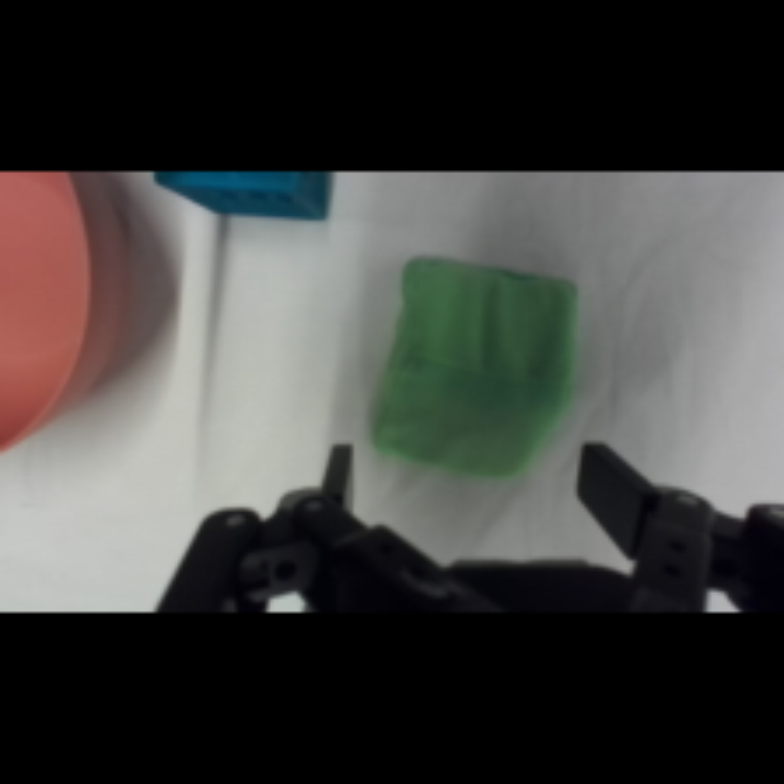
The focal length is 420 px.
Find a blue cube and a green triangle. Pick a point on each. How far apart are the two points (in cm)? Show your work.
Blue cube: pixel (246, 194), depth ≈ 16.7 cm
Green triangle: pixel (477, 369), depth ≈ 17.0 cm
Gap across the image ≈ 11.5 cm
Depth gap = 17.0 - 16.7 = 0.3 cm
Total distance = √(gap across the image² + depth gap²) = √(11.5² + 0.3²) = 11.5 cm
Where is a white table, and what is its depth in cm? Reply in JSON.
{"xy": [701, 299], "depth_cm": 20.4}
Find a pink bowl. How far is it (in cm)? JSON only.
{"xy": [43, 299], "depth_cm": 22.0}
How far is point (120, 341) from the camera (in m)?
0.223
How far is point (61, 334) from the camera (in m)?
0.223
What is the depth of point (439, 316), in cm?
17.8
